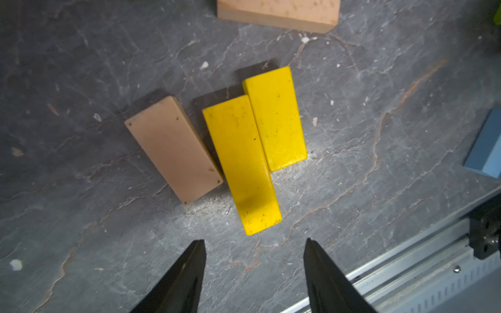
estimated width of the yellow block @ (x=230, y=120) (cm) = 2.8
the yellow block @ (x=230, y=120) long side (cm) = 8.6
